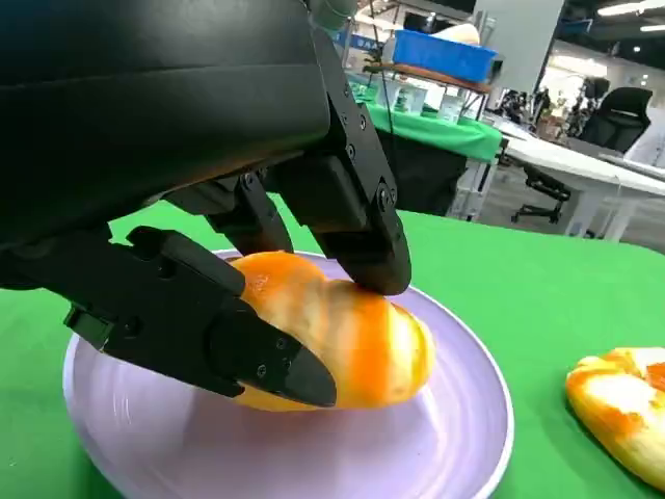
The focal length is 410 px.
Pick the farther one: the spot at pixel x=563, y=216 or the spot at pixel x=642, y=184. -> The spot at pixel x=563, y=216
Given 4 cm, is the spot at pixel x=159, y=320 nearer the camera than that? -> No
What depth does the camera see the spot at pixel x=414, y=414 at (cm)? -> 19.5 cm
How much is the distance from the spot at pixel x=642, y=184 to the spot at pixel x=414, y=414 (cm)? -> 110.9 cm
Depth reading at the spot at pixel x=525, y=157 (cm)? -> 101.8 cm
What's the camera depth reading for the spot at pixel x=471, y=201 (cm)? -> 99.6 cm
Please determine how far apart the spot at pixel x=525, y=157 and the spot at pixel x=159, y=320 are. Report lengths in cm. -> 108.7 cm
